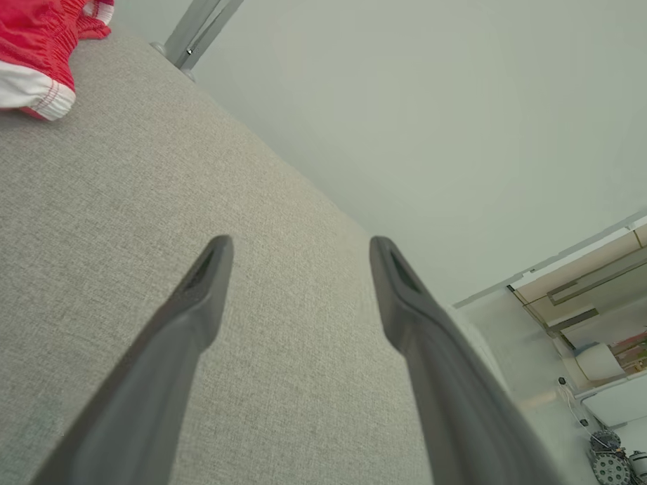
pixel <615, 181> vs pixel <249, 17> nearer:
pixel <249, 17>
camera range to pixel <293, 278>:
0.299 m
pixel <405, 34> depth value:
0.609 m
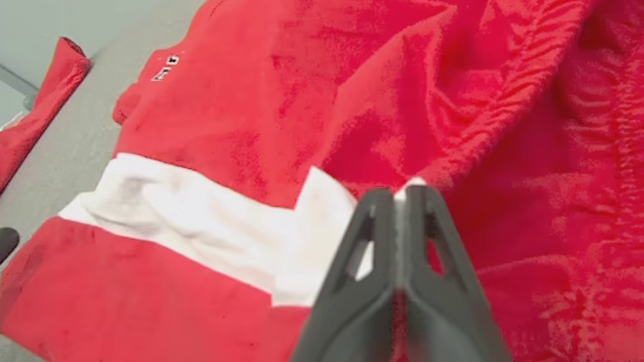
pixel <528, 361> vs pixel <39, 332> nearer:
pixel <528, 361>
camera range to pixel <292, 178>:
0.180 m
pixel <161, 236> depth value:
0.214 m
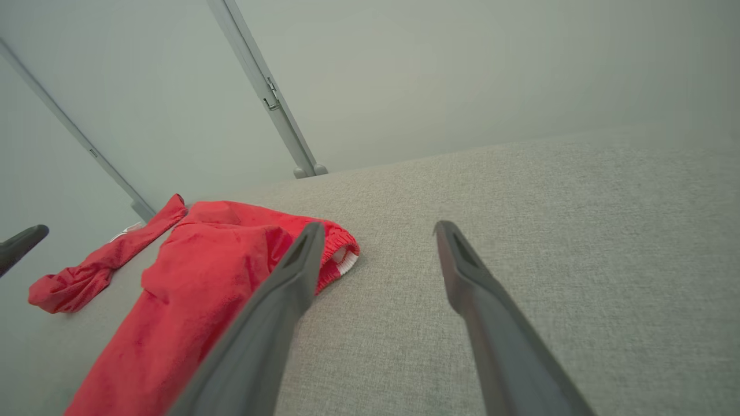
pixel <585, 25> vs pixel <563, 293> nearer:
pixel <563, 293>
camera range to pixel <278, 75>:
0.684 m
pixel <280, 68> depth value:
0.672 m
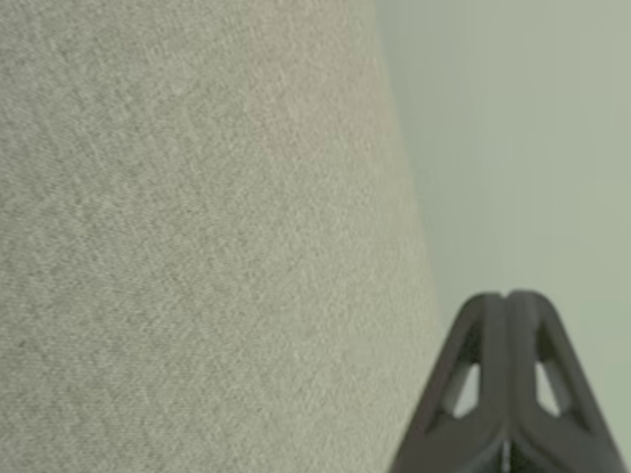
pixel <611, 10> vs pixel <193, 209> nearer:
pixel <193, 209>
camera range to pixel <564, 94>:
0.710 m
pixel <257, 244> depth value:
0.255 m
